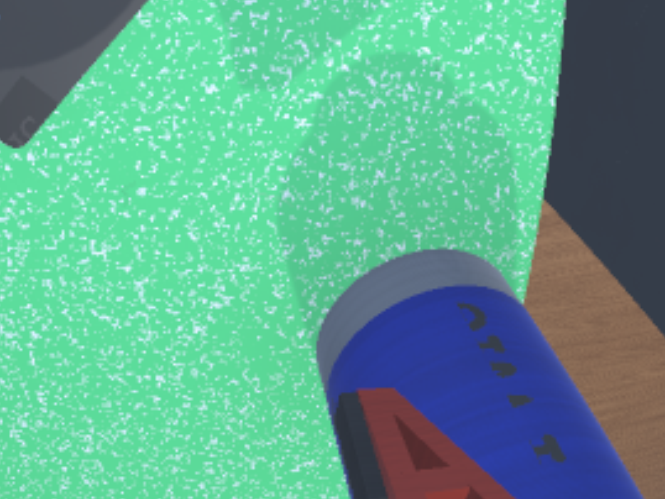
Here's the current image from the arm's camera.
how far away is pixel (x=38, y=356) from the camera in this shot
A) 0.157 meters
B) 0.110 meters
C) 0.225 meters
A
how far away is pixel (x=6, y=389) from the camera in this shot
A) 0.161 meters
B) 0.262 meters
A
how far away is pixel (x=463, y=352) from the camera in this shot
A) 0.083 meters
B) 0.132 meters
B
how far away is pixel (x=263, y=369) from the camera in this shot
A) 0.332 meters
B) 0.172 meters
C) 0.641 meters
B
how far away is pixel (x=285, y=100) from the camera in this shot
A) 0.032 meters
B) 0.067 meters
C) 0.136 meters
C
